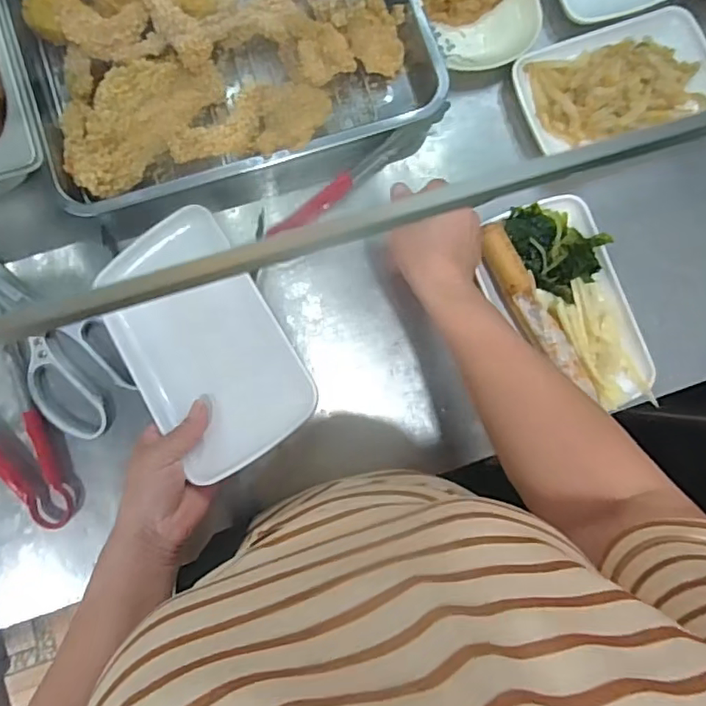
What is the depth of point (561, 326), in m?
0.53
